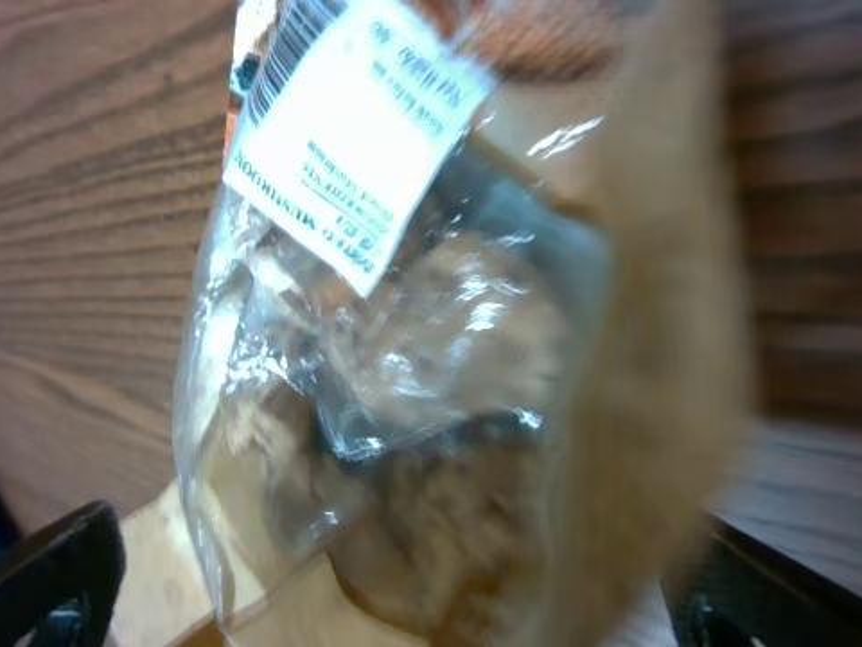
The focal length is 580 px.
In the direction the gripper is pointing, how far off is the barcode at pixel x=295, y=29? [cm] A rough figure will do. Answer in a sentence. Along the gripper's pointing direction, the barcode at pixel x=295, y=29 lies ahead of the fingertips by 4 cm.
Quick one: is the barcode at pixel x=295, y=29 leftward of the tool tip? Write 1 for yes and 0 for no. 1
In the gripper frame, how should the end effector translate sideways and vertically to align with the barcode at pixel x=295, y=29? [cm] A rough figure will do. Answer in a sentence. The alignment correction needed for the barcode at pixel x=295, y=29 in the tool frame is 2 cm to the left and 8 cm up.
